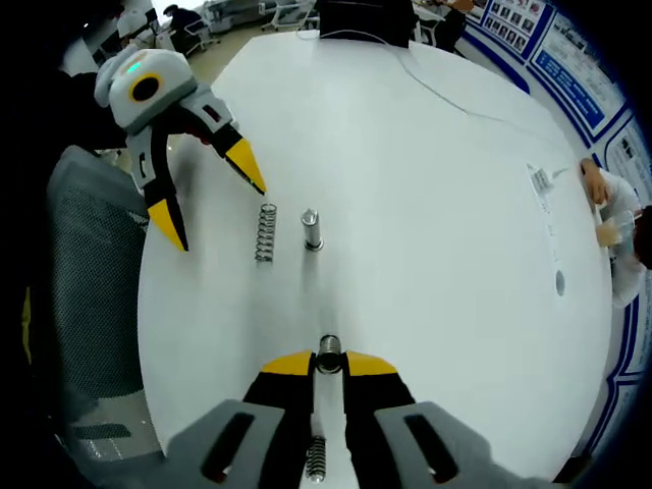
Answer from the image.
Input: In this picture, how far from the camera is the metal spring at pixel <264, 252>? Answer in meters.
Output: 0.189 metres
